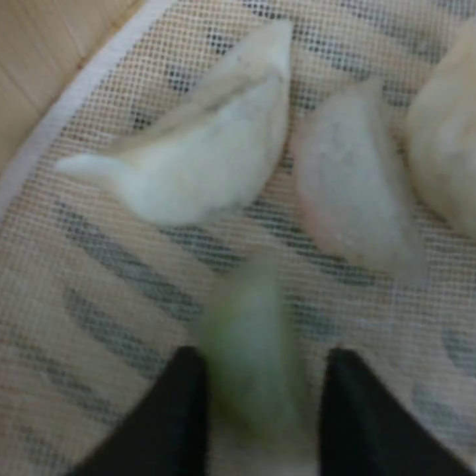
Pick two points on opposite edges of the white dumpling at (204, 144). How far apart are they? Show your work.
True size ≈ 2.5 cm
Edges: (178, 104), (245, 205)
Size in the image = √((245 − 178)² + (205 − 104)²) = 121 px
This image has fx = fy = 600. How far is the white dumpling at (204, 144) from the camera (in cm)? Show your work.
Distance = focal length × true size / size in the image = 600 × 2.5 / 121 = 12.4 cm
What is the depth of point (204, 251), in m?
0.120
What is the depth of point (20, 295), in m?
0.118
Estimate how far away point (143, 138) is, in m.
0.117
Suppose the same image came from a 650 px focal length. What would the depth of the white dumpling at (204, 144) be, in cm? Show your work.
Distance = focal length × true size / size in the image = 650 × 2.5 / 121 = 13.4 cm
